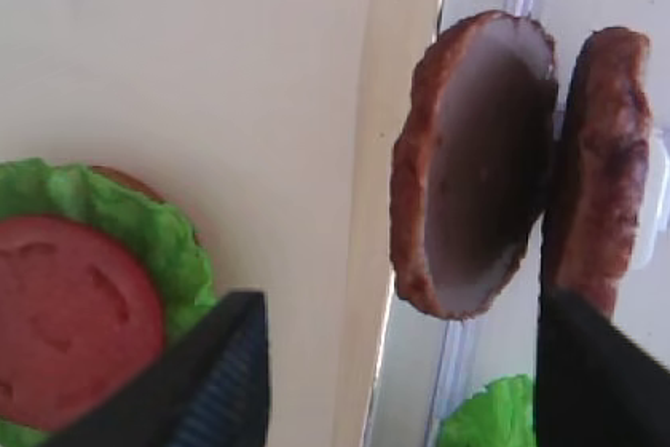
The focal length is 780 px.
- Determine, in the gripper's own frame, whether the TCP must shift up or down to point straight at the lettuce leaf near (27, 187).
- Down.
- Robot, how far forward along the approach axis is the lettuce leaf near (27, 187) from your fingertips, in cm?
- 15.1 cm.
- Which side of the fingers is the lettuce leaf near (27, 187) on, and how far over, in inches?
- Left 5.1 in.
